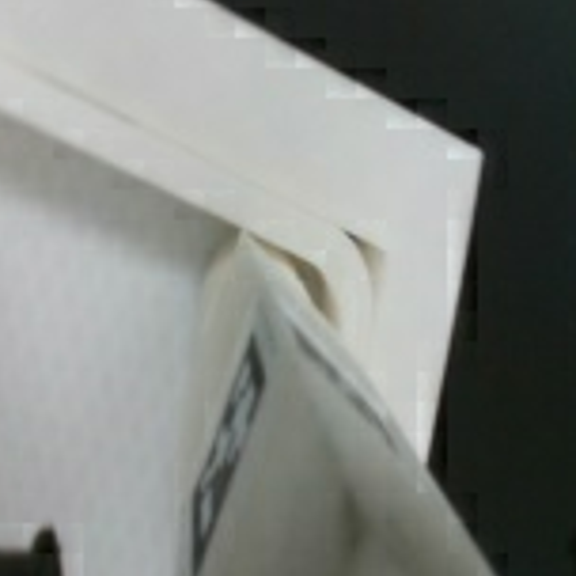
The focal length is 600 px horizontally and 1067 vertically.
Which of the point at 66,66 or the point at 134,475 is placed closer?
the point at 66,66

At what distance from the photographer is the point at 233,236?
16.7cm

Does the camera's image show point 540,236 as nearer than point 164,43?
No

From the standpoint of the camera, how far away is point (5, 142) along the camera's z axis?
162 mm

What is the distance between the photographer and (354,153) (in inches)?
5.90

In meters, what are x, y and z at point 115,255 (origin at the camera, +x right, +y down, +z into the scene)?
(-0.049, -0.005, 0.169)

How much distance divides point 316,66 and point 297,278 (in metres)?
0.030

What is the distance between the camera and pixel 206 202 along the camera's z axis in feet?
0.478

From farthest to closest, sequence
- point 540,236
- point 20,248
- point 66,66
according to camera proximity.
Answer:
point 540,236 > point 20,248 > point 66,66

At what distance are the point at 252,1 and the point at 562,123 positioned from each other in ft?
0.321

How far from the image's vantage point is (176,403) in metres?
0.176

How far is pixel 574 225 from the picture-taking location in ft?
0.628

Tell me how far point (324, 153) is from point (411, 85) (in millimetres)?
43

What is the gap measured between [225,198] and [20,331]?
0.067 meters

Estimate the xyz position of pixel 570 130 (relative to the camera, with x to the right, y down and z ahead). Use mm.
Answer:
(87, -27, 188)

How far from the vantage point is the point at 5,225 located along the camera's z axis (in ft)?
0.539

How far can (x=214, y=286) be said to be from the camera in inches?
6.44

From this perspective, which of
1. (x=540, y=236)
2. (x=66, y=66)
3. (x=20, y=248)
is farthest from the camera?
(x=540, y=236)

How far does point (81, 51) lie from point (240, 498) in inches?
3.41

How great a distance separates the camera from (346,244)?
0.151 meters

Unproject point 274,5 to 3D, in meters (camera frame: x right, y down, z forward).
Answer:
(-0.004, -0.045, 0.170)

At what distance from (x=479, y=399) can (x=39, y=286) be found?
5.32 inches

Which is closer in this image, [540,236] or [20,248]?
[20,248]
